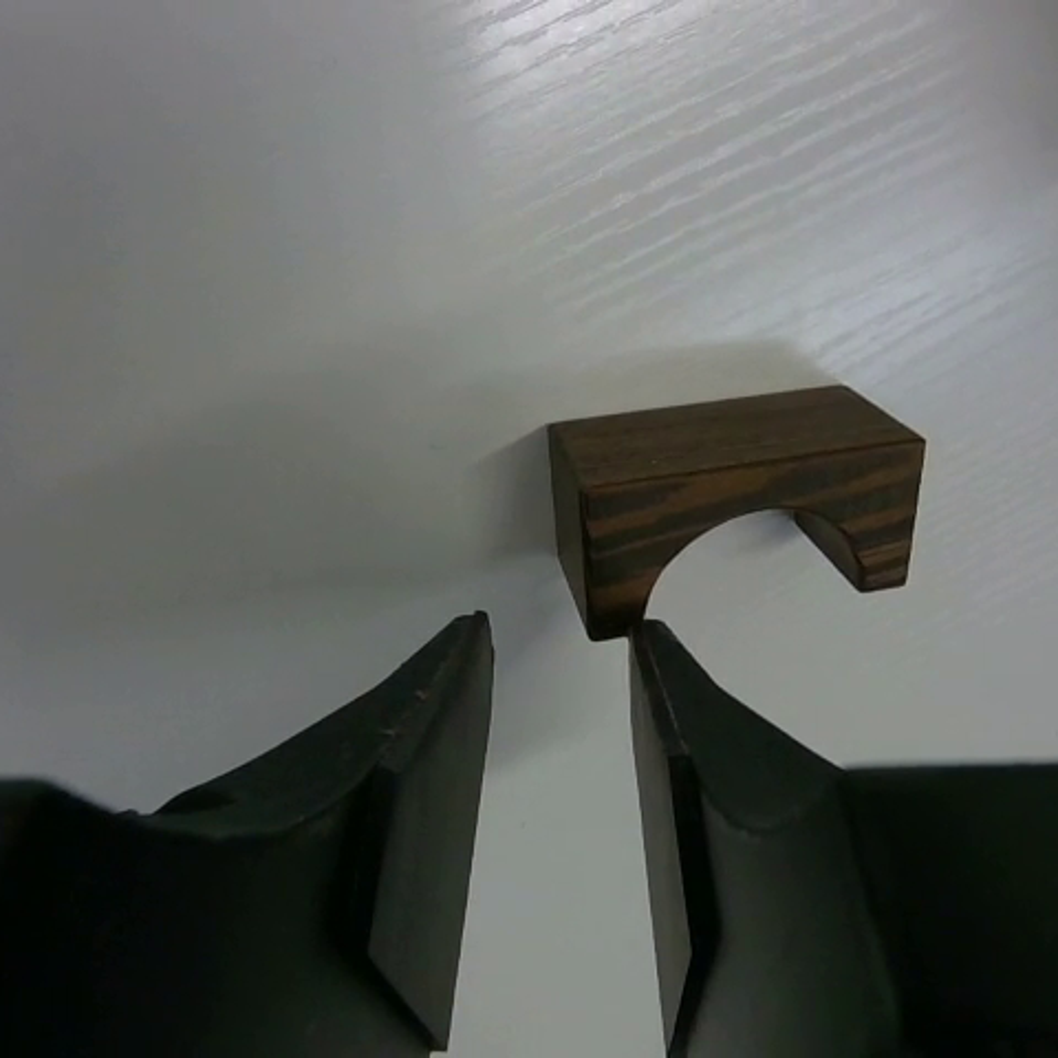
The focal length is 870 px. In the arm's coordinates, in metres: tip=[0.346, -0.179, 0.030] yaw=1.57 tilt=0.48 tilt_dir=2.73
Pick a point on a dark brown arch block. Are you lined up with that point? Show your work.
Dark brown arch block: pixel (642, 479)
Spot straight below the gripper: (535, 576)
Offset right in the image ≈ 0.014 m
Offset up in the image ≈ 0.030 m
Image right, in the arm's axes = (cos(yaw), sin(yaw)) = (cos(1.57), sin(1.57)) = (0.001, 1.000)
Image up, in the arm's axes = (-sin(yaw), cos(yaw)) = (-1.000, 0.001)
Move = offset right × image right + offset up × image up = 0.014 × (0.001, 1.000) + 0.030 × (-1.000, 0.001) = (-0.030, 0.014) m
New position = tip + move = (0.346, -0.179) + (-0.030, 0.014) = (0.316, -0.165) m
Length of the move = √((-0.030)² + 0.014²) = 0.033 m
Lined up (within 0.02 m)? 0.033 ≥ 0.02, so no
